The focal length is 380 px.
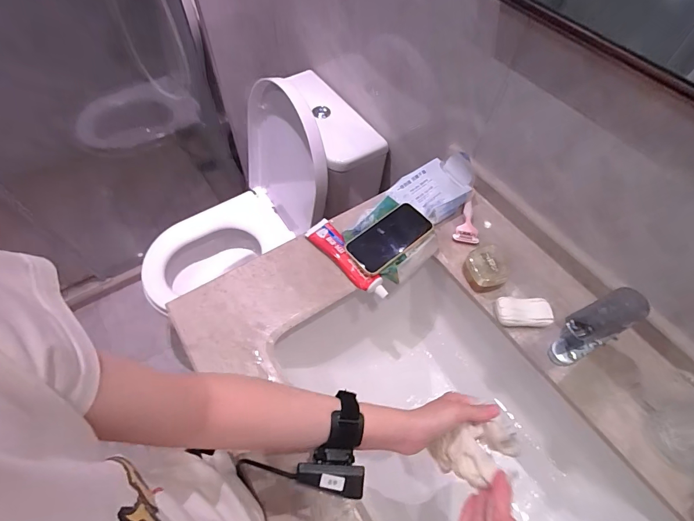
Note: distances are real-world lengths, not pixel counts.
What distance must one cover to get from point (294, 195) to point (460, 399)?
980 mm

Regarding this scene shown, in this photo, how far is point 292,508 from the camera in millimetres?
446

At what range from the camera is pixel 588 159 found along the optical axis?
1.797 ft

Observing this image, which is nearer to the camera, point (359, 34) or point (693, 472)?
point (693, 472)

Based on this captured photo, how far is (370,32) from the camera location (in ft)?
3.579

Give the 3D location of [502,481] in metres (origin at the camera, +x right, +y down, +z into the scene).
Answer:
(0.163, 0.231, 0.394)

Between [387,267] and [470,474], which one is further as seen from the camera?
[387,267]

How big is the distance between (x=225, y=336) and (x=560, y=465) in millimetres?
580

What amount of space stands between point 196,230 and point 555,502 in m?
1.158

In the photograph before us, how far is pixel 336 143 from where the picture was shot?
1021 millimetres

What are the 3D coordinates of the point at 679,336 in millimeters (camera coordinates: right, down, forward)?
(472, 108, 534)

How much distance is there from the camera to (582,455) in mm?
610

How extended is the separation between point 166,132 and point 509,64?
63.67 inches

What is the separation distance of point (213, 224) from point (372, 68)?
0.709 m

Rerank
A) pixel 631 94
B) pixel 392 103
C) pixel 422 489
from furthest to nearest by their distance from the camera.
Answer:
pixel 392 103, pixel 422 489, pixel 631 94

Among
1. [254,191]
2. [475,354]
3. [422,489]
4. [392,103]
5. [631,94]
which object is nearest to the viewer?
[631,94]

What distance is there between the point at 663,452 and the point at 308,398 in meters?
0.482

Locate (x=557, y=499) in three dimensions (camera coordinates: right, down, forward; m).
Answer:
(0.329, 0.374, 0.587)

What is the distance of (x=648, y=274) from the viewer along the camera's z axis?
542 millimetres

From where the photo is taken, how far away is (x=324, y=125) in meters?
1.013

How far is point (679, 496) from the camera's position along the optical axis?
1.529 ft

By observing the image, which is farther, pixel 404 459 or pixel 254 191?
pixel 254 191

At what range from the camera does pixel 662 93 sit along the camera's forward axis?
432 millimetres
